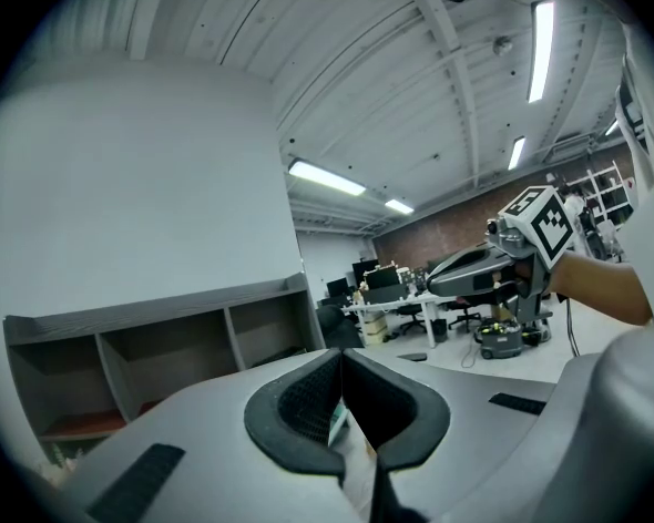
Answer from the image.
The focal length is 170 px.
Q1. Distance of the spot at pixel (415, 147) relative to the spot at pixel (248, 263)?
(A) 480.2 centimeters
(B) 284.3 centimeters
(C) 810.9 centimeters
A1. (B)

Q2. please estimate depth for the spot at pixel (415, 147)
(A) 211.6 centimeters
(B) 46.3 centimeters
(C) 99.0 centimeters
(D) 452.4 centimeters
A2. (A)

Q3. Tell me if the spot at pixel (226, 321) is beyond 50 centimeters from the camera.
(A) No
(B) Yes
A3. (A)

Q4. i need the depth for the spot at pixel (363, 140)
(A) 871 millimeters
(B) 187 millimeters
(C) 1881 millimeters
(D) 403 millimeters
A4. (C)

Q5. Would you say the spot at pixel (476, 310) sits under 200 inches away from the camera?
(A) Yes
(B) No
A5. (A)

